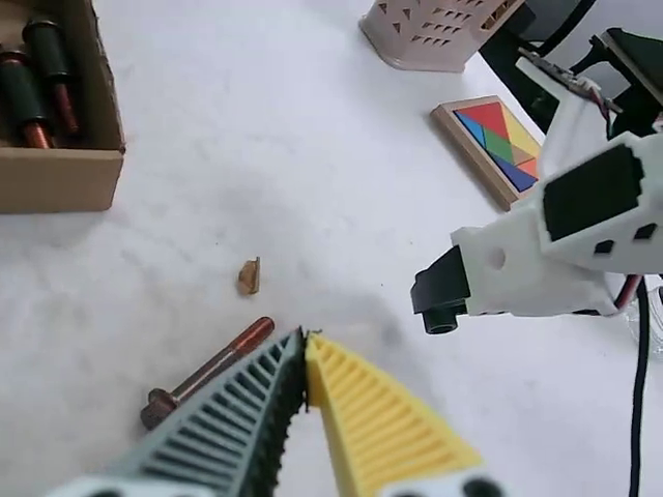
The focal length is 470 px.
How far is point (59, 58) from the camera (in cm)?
26.5
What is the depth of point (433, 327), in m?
0.264
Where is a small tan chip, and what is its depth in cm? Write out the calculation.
Pixel: (250, 275)
Endpoints: (248, 260), (248, 295)
Span in the image = 295 - 260 = 35 px
Real span ≈ 2.0 cm
Depth = focal length · real span / span in the image = 470 · 2.0 / 35 = 26.9 cm
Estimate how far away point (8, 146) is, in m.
0.240
